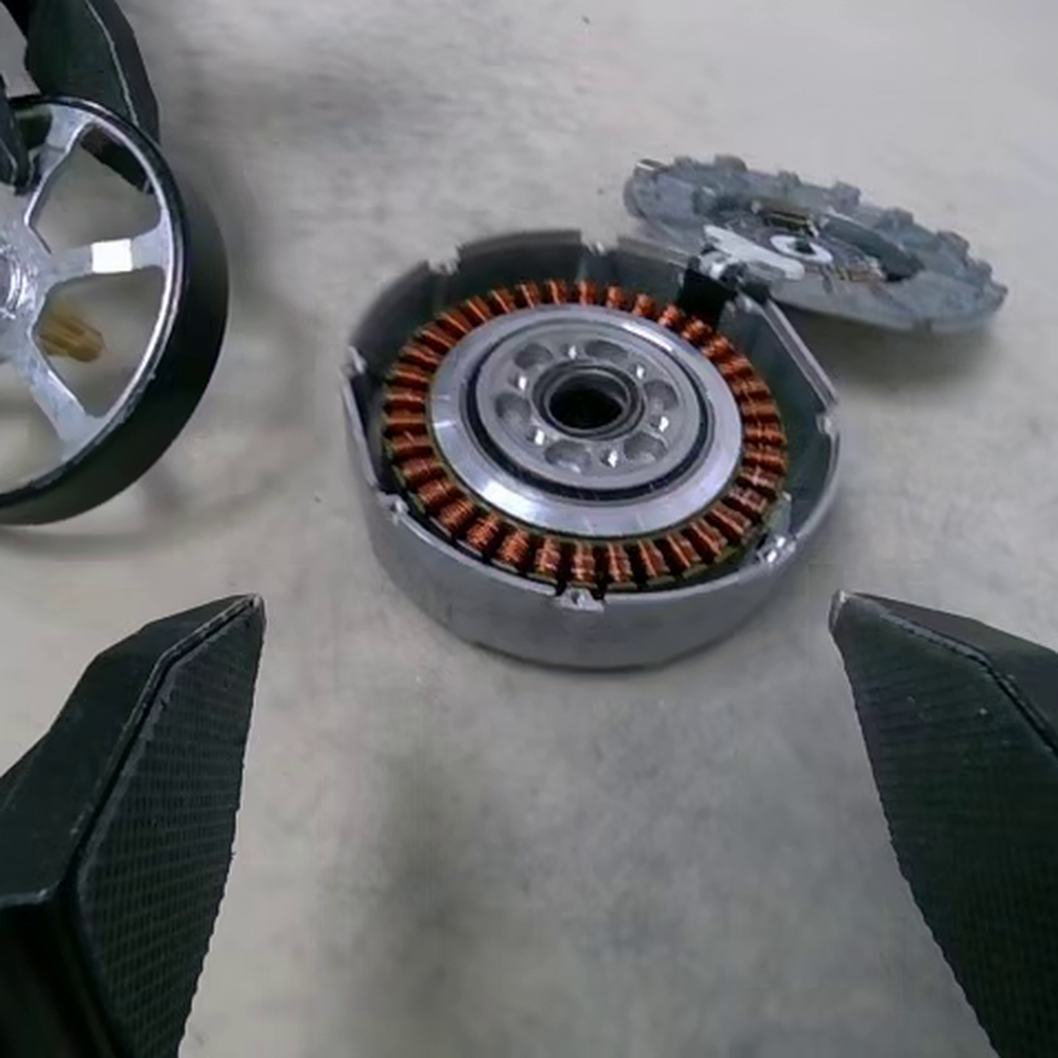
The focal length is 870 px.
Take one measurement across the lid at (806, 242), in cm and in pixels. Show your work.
Actual size ≈ 8.7 cm
Edge pixels: (625, 198), (1006, 291)
Size in the image = sqrt((1006 - 625)^2 + (291 - 198)^2) = 392 px
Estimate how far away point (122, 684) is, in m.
0.07
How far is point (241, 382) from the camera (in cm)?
18.7
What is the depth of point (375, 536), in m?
0.16
